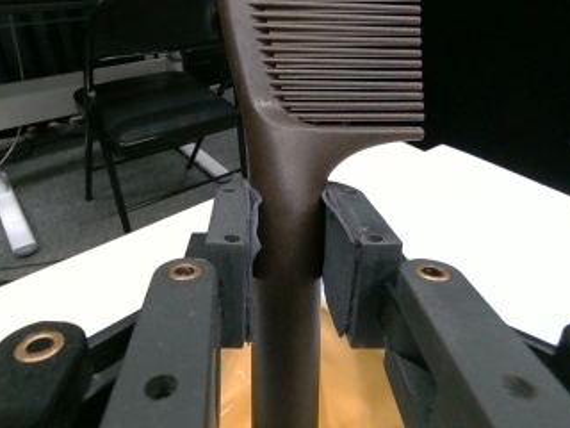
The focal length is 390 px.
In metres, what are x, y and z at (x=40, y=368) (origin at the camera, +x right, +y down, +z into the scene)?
(-0.035, 0.022, 0.053)

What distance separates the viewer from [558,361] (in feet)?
0.218

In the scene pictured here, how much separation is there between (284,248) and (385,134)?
4.0 cm

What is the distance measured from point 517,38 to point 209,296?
1111 mm

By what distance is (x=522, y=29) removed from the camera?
918 mm

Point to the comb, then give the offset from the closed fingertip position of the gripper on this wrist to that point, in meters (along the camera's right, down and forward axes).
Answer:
[287,205], offset (-0.002, -0.004, -0.012)

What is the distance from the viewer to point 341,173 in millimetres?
479

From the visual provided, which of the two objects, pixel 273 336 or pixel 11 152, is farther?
pixel 11 152

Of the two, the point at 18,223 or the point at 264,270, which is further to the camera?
the point at 18,223

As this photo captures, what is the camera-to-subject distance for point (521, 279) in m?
0.337

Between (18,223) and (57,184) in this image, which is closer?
(18,223)

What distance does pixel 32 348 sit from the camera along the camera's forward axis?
58 millimetres

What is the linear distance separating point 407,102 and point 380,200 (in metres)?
0.312

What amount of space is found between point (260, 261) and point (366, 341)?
0.033 m

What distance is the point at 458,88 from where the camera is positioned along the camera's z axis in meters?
1.081

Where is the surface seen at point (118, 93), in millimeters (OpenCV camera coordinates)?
(-507, -366, 1142)

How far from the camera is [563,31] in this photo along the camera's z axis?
33.89 inches

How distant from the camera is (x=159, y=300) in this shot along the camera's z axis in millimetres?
65
